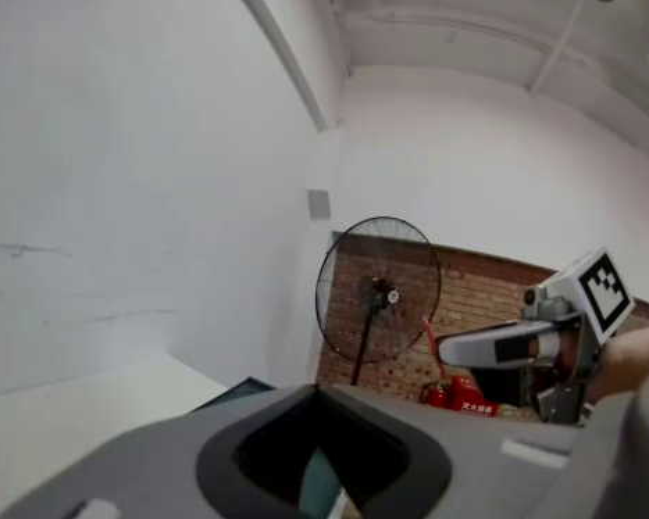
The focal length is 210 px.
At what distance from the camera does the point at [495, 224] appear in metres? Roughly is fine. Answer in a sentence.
The distance between the lens and the point at [495, 224] is 1.2 m.

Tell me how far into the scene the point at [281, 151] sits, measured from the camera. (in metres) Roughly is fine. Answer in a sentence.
In camera coordinates, the point at [281, 151] has a depth of 1.0 m.

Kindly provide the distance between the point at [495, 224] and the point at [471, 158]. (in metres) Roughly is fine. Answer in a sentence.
The point at [495, 224] and the point at [471, 158] sit about 0.5 m from each other.

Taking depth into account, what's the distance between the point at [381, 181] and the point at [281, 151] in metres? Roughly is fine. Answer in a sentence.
The straight-line distance between the point at [381, 181] and the point at [281, 151] is 0.7 m.

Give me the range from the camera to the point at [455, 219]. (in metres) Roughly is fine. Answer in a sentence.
As far as I can tell, the point at [455, 219] is 1.3 m from the camera.

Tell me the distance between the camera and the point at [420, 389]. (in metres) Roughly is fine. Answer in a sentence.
Seen from the camera, the point at [420, 389] lies at a depth of 1.3 m.

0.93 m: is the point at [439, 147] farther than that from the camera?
yes

